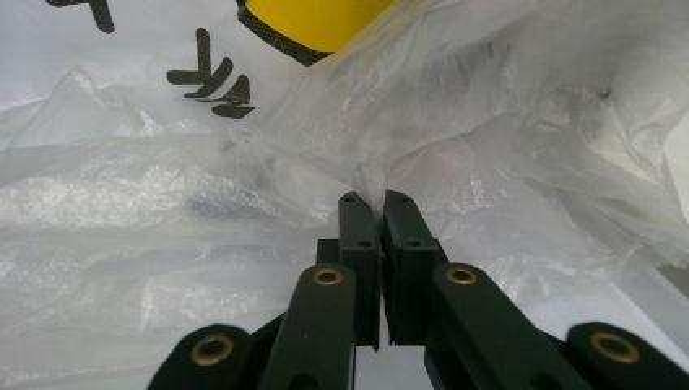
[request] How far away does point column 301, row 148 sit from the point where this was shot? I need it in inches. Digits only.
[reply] 6.5
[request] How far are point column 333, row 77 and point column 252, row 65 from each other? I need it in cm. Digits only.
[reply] 4.8
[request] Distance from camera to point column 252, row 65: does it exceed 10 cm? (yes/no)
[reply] Yes.
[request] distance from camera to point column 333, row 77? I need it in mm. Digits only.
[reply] 162
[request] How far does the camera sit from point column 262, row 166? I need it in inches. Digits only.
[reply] 6.7
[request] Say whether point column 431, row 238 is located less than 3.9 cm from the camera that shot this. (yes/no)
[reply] No.
